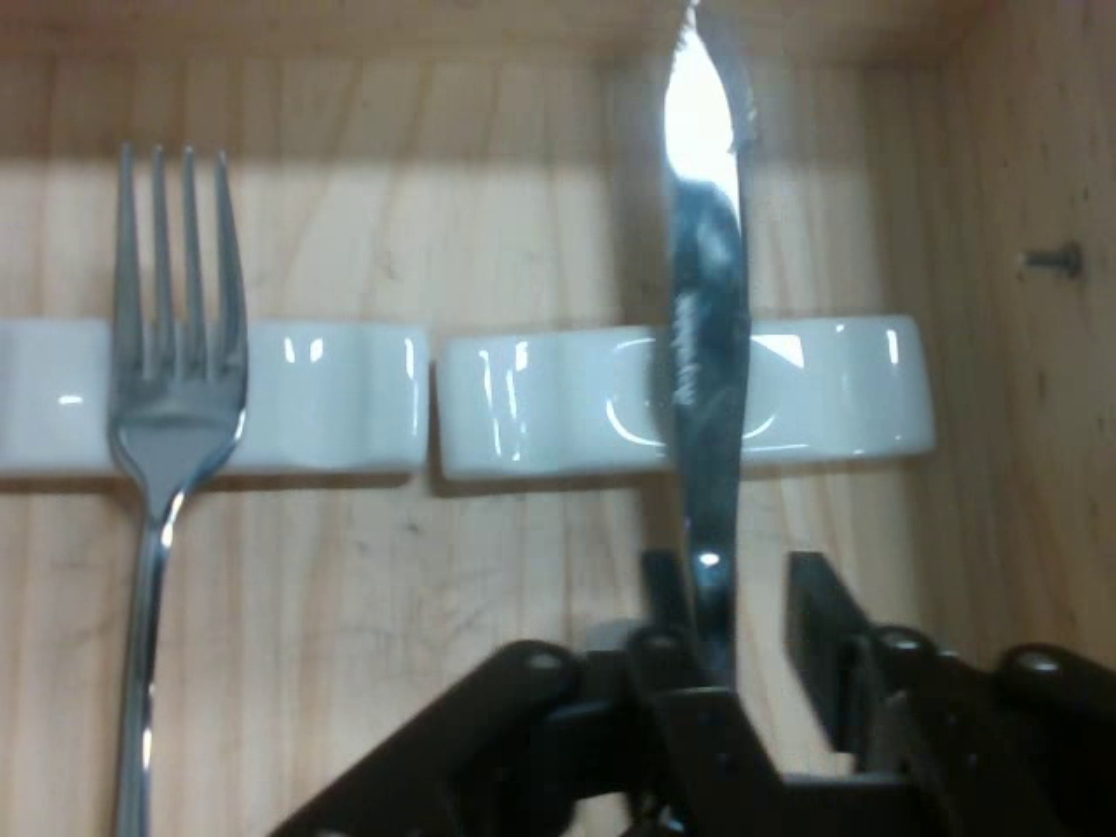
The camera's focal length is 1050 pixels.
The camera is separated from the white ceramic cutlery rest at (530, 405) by 23.3cm.
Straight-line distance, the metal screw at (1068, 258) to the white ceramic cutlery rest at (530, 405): 11.7cm.
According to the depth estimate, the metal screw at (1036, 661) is 13.5cm from the camera.
